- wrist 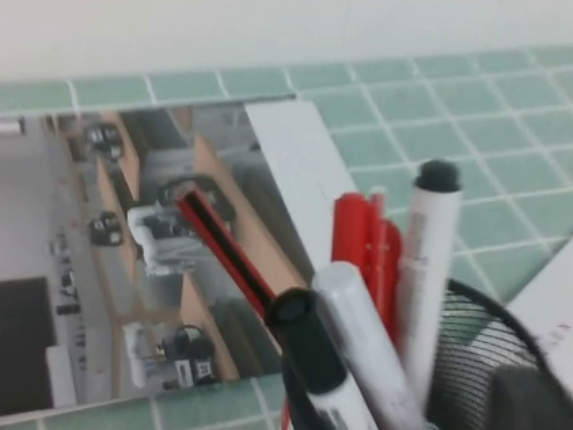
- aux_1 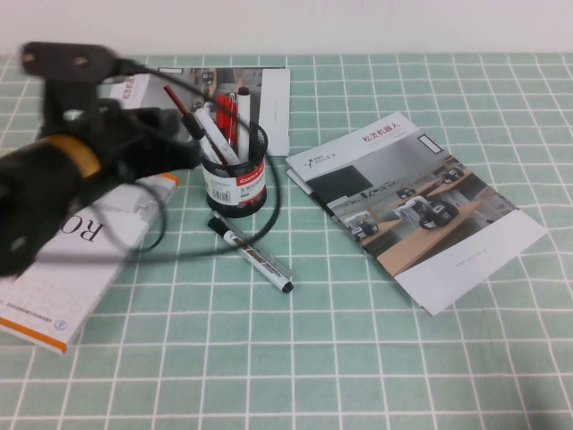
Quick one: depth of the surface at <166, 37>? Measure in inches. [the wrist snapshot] approx. 21.5 inches
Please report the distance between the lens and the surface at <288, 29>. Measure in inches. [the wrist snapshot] approx. 22.4 inches
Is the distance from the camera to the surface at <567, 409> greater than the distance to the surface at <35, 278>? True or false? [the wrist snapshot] false
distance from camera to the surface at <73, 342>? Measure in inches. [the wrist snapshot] approx. 15.1 inches
